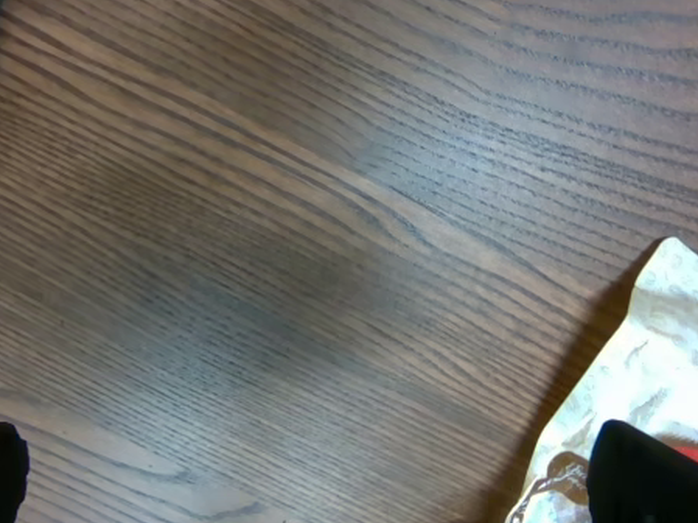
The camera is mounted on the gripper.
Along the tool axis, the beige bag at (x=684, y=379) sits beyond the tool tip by 83 millimeters.
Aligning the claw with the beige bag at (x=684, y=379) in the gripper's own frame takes 150 millimeters to the right and 47 millimeters down.
